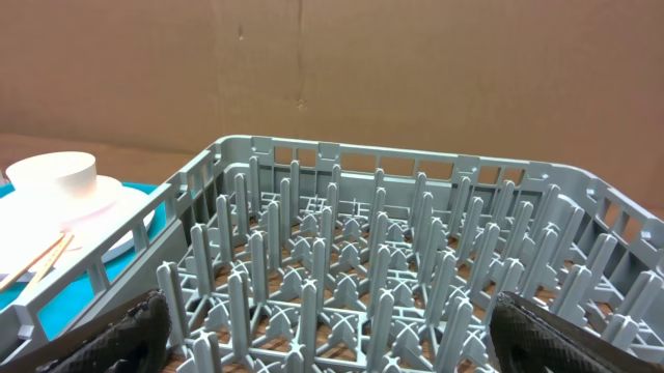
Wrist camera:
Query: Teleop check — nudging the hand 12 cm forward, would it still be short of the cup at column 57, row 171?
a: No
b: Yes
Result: b
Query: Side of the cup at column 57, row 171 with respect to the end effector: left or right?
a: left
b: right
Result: a
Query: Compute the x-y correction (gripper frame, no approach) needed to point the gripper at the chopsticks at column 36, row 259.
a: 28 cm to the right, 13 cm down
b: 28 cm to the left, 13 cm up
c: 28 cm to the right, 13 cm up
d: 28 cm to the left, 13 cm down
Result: d
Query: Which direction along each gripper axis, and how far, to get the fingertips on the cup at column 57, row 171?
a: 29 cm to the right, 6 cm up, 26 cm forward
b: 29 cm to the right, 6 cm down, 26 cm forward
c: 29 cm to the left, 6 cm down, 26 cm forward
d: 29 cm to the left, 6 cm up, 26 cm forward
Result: c
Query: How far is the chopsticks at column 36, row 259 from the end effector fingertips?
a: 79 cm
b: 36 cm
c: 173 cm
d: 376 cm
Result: b
